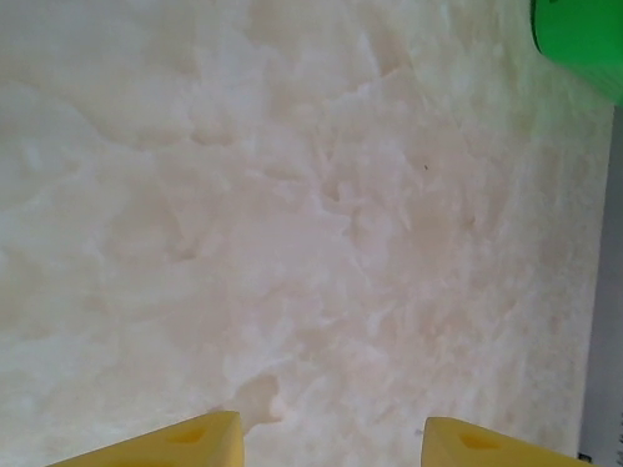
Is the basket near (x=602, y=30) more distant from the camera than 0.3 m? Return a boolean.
True
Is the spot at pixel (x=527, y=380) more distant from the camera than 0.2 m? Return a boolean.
True
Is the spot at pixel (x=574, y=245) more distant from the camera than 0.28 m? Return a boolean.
True
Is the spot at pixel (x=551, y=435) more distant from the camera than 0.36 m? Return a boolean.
True
